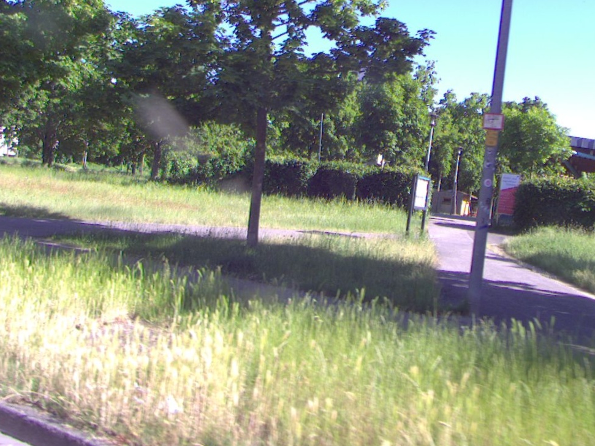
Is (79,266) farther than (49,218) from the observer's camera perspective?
No

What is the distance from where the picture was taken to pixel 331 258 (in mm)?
9808

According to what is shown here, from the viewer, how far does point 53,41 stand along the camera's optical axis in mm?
15551

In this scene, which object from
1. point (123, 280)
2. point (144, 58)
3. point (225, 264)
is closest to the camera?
point (123, 280)

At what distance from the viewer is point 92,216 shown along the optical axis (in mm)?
14585

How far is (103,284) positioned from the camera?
21.0 feet

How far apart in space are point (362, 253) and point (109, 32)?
5912 millimetres

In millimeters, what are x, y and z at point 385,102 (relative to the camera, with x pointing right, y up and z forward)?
(3995, 5323, 27374)

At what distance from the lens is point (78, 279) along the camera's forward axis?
20.3 feet

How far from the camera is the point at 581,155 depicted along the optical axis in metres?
28.0

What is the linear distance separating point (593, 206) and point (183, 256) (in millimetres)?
17567

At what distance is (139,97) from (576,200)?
59.8ft

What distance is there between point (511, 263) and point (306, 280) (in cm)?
786

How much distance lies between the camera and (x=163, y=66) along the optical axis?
29.7ft

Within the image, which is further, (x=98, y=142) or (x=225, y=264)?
(x=98, y=142)

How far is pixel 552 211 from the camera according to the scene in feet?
73.9

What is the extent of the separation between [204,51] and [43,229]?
5961 millimetres

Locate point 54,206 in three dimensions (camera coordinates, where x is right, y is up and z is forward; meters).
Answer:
(-6.58, 0.45, 16.49)

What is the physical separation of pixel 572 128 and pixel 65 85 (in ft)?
65.9

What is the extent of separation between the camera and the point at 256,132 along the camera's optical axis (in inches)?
429

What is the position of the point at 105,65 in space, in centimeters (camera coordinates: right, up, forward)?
(-308, 243, 966)

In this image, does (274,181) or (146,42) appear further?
(274,181)

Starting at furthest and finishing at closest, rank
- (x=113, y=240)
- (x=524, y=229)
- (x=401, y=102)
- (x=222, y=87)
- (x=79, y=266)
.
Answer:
(x=401, y=102) > (x=524, y=229) > (x=113, y=240) > (x=222, y=87) > (x=79, y=266)
